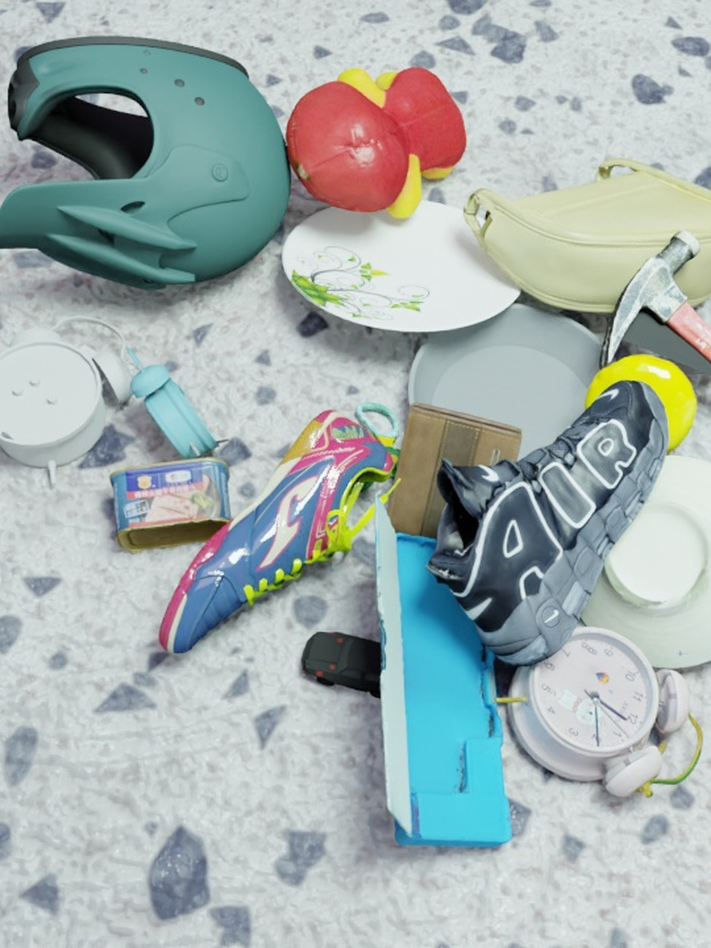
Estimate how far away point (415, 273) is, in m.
1.132
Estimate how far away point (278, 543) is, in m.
0.930
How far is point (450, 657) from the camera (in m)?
0.889
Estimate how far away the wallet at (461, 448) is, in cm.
102.2
